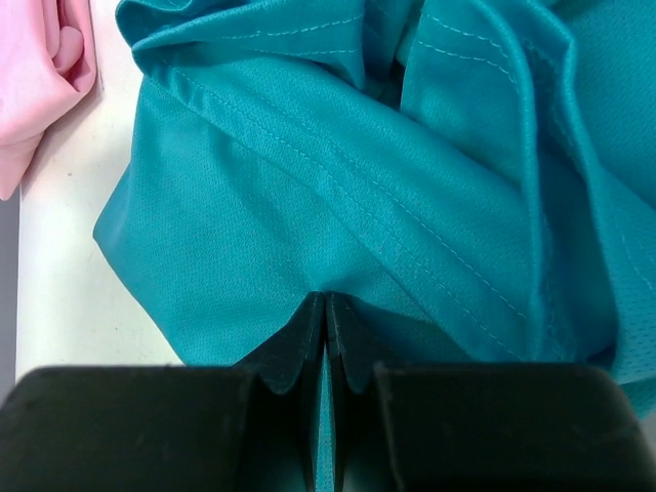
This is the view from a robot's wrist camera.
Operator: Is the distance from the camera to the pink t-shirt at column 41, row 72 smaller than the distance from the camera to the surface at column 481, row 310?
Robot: Nope
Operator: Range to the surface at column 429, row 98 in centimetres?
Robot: 11.5 cm
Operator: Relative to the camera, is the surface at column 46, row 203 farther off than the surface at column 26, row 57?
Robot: Yep
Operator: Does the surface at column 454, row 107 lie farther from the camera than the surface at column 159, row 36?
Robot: Nope
